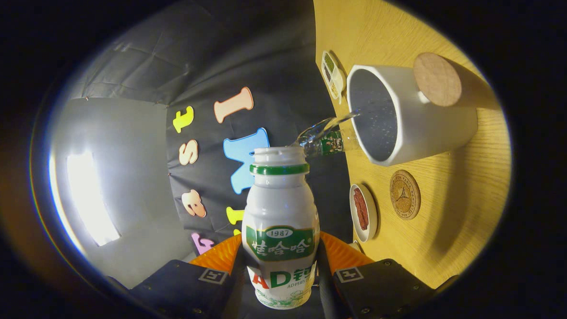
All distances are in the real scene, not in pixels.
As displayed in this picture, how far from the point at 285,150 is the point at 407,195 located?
189 millimetres

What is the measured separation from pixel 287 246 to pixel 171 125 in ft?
4.673

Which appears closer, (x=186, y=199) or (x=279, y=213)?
(x=279, y=213)

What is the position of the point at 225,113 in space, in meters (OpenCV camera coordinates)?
(-0.358, -0.333, 0.903)

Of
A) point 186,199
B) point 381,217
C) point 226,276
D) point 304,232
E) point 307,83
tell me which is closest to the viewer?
point 226,276

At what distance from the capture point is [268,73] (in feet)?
2.673

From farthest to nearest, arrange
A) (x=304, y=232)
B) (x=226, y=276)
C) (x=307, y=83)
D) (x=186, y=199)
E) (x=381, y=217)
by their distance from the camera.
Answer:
1. (x=186, y=199)
2. (x=307, y=83)
3. (x=381, y=217)
4. (x=304, y=232)
5. (x=226, y=276)

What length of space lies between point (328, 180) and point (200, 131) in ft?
2.915

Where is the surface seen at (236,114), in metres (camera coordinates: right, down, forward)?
(-0.278, -0.315, 0.883)

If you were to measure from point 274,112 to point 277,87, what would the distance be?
0.175 m

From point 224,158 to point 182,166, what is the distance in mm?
431

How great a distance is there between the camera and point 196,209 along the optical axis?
3.148ft

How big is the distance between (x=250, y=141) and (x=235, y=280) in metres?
0.834

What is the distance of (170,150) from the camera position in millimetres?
1064

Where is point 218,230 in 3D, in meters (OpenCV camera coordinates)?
(-0.443, 0.545, 0.897)

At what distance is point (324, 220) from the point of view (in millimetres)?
716

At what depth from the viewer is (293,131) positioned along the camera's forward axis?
787 mm

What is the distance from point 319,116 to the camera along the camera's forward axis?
0.751m

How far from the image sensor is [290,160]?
0.095m

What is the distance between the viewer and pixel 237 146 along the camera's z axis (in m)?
0.877

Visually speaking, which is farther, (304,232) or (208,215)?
(208,215)

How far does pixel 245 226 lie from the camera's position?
0.309ft

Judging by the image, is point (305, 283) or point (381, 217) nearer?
point (305, 283)
